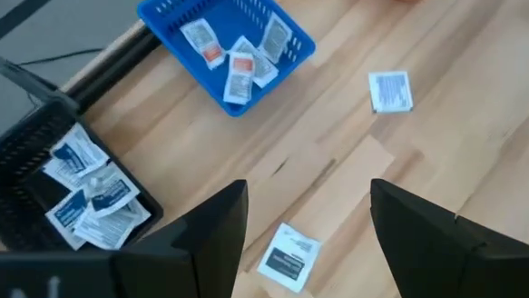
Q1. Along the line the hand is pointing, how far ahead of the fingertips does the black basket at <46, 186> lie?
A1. About 0.172 m.

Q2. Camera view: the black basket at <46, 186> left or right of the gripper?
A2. Left.

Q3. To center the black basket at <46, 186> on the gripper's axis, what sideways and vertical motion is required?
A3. Left 0.259 m; down 0.090 m.

